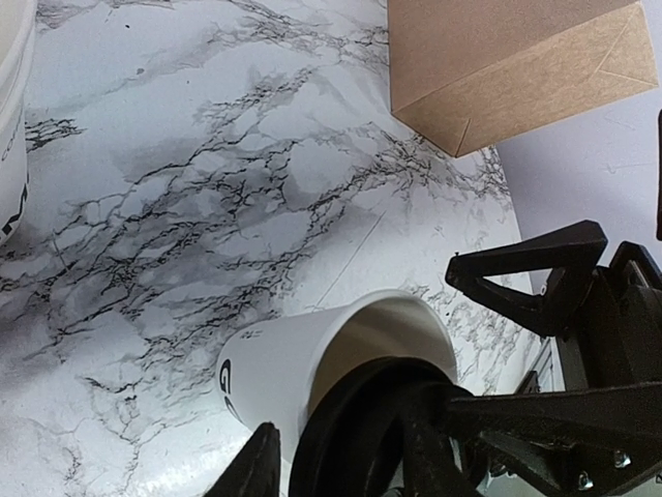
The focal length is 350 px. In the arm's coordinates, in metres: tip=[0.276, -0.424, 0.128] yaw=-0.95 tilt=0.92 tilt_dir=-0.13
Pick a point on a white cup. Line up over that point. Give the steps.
White cup: at (276, 368)
Going straight down, the gripper lands at: (340, 437)
Error right in the image ~ 0.000 m
Error up in the image ~ 0.019 m
Image right, in the arm's axes = (cos(yaw), sin(yaw)) = (cos(-0.95), sin(-0.95)) = (0.582, -0.813)
Image up, in the arm's axes = (-sin(yaw), cos(yaw)) = (0.813, 0.582)
Move = error right * image right + error up * image up = 0.000 * (0.582, -0.813) + 0.019 * (0.813, 0.582) = (0.015, 0.011) m
Target = tip + move = (0.276, -0.424) + (0.015, 0.011) = (0.291, -0.413) m
Length of the move = sqrt(0.015**2 + 0.011**2) = 0.019 m
Lined up before the move (within 0.02 m)? 0.019 < 0.02, so yes
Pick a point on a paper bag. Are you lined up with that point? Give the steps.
Paper bag: at (486, 71)
Going straight down, the gripper lands at: (340, 437)
Error right in the image ~ 0.178 m
Error up in the image ~ 0.234 m
Image right, in the arm's axes = (cos(yaw), sin(yaw)) = (cos(-0.95), sin(-0.95)) = (0.582, -0.813)
Image up, in the arm's axes = (-sin(yaw), cos(yaw)) = (0.813, 0.582)
Move = error right * image right + error up * image up = 0.178 * (0.582, -0.813) + 0.234 * (0.813, 0.582) = (0.294, -0.009) m
Target = tip + move = (0.276, -0.424) + (0.294, -0.009) = (0.570, -0.433) m
Length of the move = sqrt(0.294**2 + (-0.009)**2) = 0.294 m
Lined up (within 0.02 m)? 0.294 >= 0.02, so no
